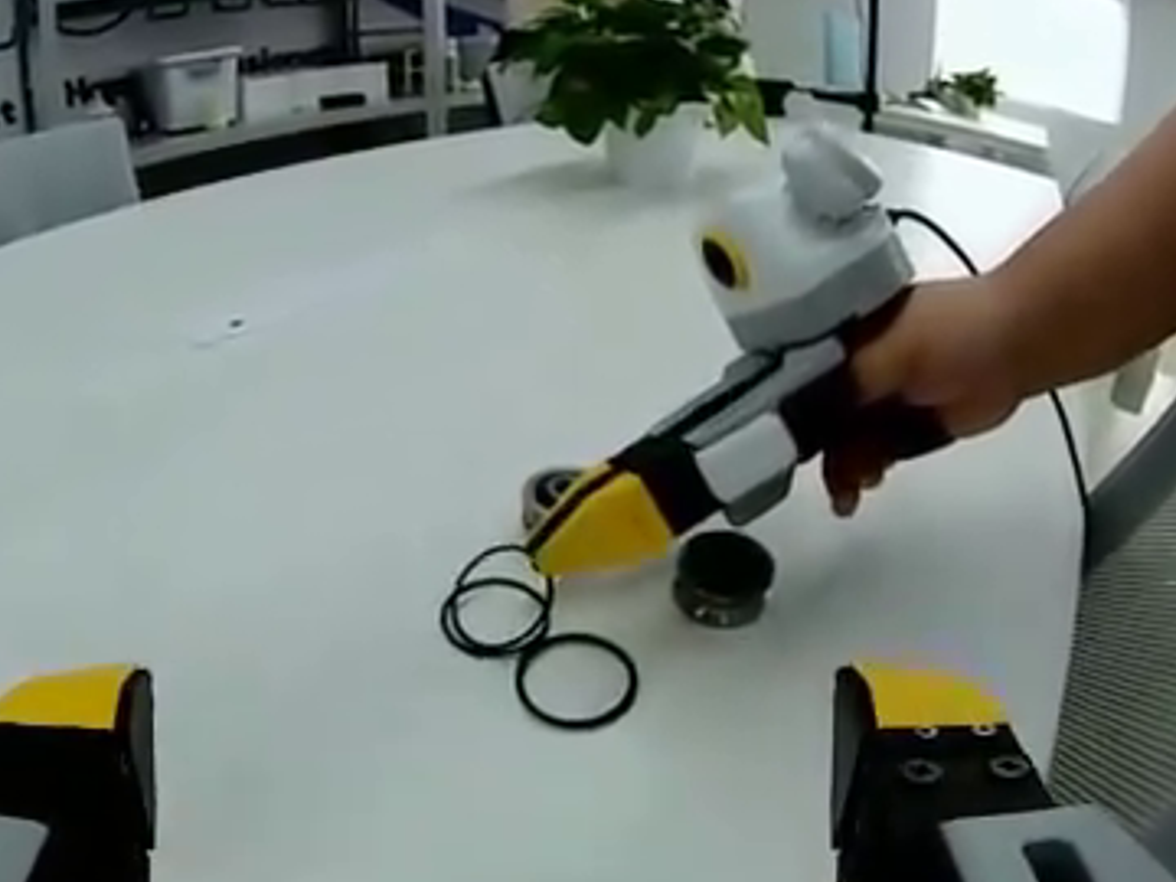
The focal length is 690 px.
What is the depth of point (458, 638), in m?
0.26
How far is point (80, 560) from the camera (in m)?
0.28
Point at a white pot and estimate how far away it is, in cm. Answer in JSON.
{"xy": [654, 161], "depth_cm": 92.6}
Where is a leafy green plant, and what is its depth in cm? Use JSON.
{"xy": [635, 57], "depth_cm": 83.7}
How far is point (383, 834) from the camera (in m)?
0.18
